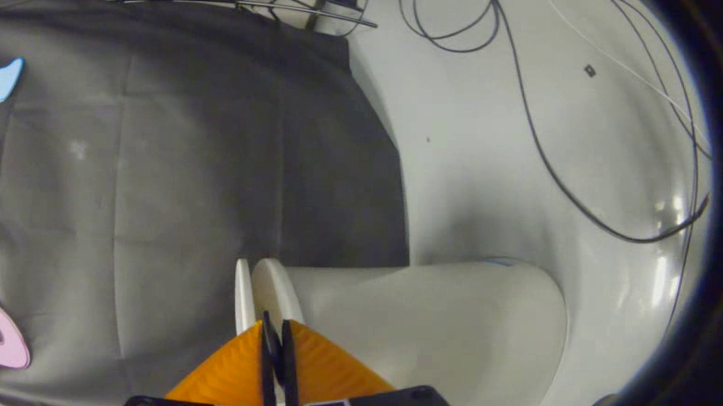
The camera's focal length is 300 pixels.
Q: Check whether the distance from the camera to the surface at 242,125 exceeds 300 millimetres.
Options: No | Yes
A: Yes
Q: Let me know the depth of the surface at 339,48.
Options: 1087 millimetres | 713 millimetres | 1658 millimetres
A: 713 millimetres
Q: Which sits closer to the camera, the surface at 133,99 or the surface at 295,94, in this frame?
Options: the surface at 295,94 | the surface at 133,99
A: the surface at 133,99
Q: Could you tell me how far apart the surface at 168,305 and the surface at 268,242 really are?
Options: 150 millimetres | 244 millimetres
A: 244 millimetres
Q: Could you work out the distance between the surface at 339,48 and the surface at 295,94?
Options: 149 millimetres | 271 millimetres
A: 271 millimetres
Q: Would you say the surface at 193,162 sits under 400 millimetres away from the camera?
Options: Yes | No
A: No
